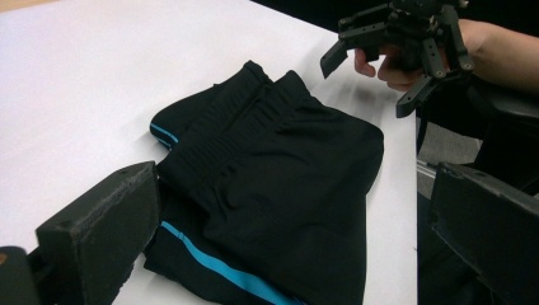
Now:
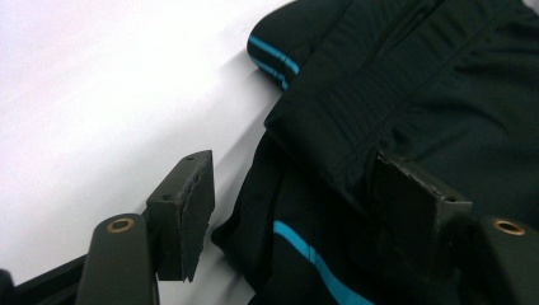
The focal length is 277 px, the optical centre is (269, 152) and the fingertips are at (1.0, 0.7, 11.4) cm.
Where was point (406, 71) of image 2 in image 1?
[242, 136]
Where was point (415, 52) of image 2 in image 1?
[249, 125]
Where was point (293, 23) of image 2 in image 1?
[176, 114]
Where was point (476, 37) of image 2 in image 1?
[285, 114]
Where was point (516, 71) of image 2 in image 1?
[310, 130]
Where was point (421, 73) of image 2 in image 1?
[253, 136]
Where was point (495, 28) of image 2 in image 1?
[295, 109]
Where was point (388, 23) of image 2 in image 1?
[237, 109]
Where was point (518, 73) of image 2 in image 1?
[311, 131]
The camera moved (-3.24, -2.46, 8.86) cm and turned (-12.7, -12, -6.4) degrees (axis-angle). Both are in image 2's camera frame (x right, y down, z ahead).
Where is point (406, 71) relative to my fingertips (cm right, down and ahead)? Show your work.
In image 1: (242, 136)
Lens distortion: small
With the camera's turn undone = (242, 136) rotated by (12.7, 12, 6.4) degrees = (306, 73)
Parallax in x = 306 - 406 = -100 px
Pixels from centre = 306 - 269 = 37 px
Depth = (focal length · move right - pixels from centre · move ahead) / parallax = (277 · (-3.24) - 37 · 8.86) / (-100) = (-897.48 - 327.82) / (-100) = -1225.3 / (-100) = 12.3 cm
Right of the camera = (x - centre x) · depth / focal length = (406 - 269) · 12.3 / 277 = 6.1 cm
Down from the camera = (y - centre y) · depth / focal length = (71 - 152) · 12.3 / 277 = -3.6 cm
Offset = (right, down, depth) - fingertips = (6.1, -3.6, 12.3) - (1.0, 0.7, 11.4) = (5.1, -4.3, 0.9) cm
Between the fingers? no
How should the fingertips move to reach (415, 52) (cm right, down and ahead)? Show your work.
In image 1: (249, 125)
Lens distortion: small
With the camera's turn undone = (249, 125) rotated by (12.7, 12, 6.4) degrees = (315, 61)
Parallax in x = 315 - 415 = -100 px
Pixels from centre = 315 - 269 = 46 px
Depth = (focal length · move right - pixels from centre · move ahead) / parallax = (277 · (-3.24) - 46 · 8.86) / (-100) = (-897.48 - 407.56) / (-100) = -1305.04 / (-100) = 13.1 cm
Right of the camera = (x - centre x) · depth / focal length = (415 - 269) · 13.1 / 277 = 6.9 cm
Down from the camera = (y - centre y) · depth / focal length = (52 - 152) · 13.1 / 277 = -4.7 cm
Offset = (right, down, depth) - fingertips = (6.9, -4.7, 13.1) - (1.0, 0.7, 11.4) = (5.9, -5.4, 1.7) cm
Between the fingers? no
